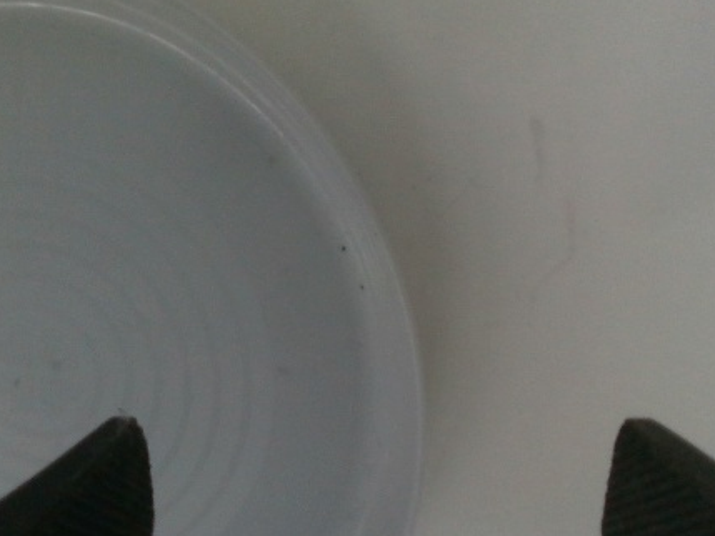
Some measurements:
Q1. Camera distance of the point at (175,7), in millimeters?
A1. 162mm

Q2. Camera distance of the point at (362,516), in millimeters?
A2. 177mm

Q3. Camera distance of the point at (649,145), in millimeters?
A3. 154mm

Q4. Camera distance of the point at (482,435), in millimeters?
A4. 171mm

